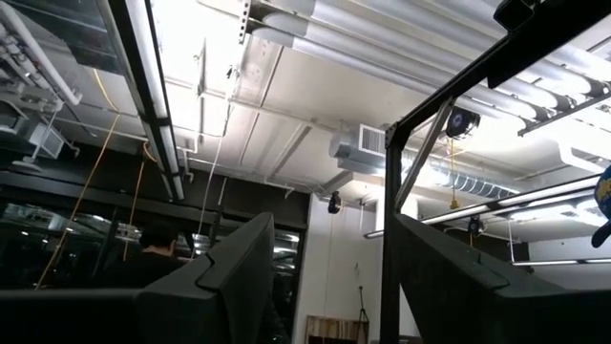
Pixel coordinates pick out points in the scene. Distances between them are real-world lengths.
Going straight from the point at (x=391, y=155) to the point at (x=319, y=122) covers 2572 millimeters.
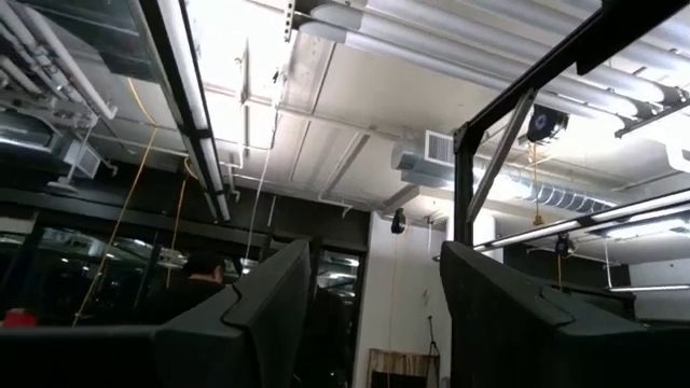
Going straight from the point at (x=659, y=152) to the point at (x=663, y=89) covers 1539 millimeters.
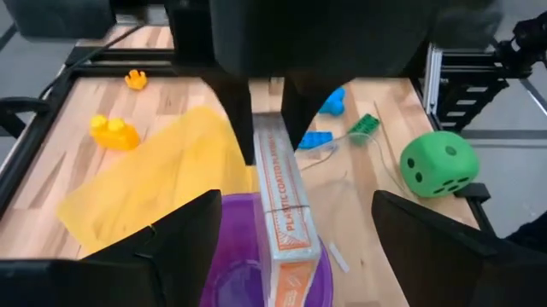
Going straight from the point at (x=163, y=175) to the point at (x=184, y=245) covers 418 millimeters.
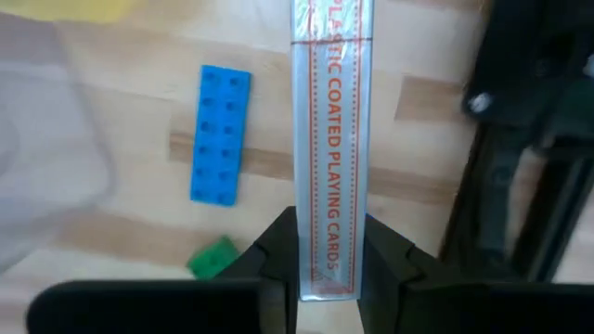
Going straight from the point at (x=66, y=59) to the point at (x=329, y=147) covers 231 millimeters.
